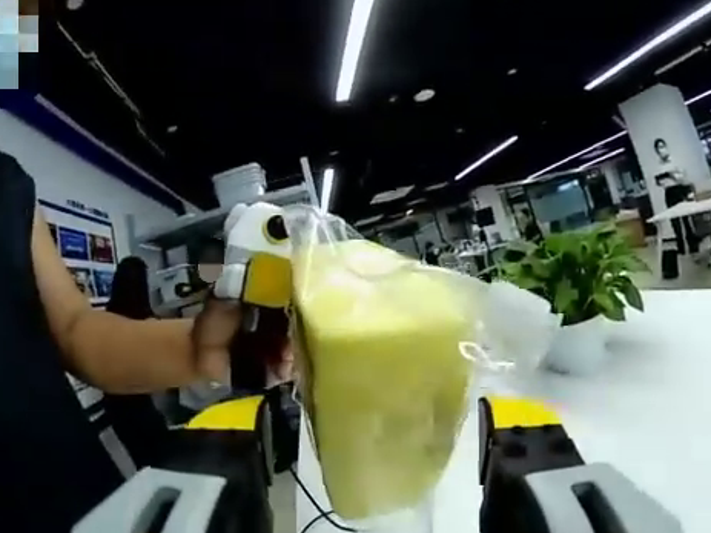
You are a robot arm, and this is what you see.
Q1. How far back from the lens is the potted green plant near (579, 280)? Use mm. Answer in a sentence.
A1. Looking through the camera, the potted green plant near (579, 280) is about 525 mm away.

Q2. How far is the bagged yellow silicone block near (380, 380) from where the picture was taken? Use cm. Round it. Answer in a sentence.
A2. Seen from the camera, the bagged yellow silicone block near (380, 380) lies at a depth of 6 cm.

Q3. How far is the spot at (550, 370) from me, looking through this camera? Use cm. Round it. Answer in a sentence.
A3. The spot at (550, 370) appears at a camera distance of 64 cm.

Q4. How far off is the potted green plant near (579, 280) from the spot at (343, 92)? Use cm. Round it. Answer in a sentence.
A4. The real-world distance between the spot at (343, 92) and the potted green plant near (579, 280) is approximately 268 cm.

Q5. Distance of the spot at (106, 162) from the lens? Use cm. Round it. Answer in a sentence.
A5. Seen from the camera, the spot at (106, 162) lies at a depth of 197 cm.

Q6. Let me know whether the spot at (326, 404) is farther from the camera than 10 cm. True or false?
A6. false

